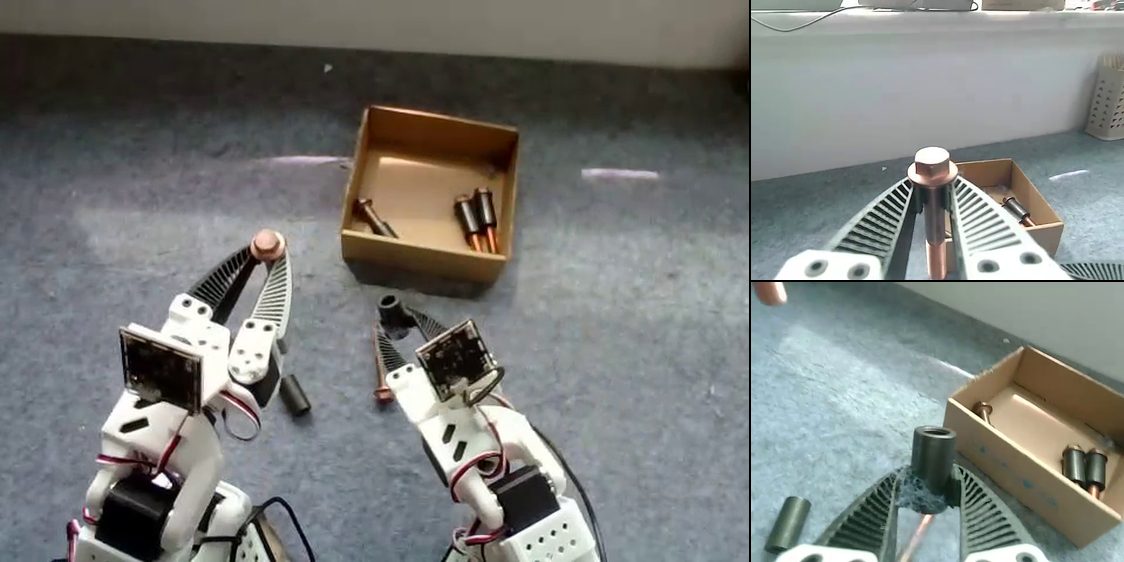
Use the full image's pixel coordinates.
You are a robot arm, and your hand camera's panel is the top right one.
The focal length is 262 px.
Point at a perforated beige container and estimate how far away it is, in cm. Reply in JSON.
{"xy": [1108, 96], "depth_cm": 57.6}
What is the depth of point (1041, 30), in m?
0.50
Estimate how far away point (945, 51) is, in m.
0.47
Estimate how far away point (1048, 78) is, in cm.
56.5
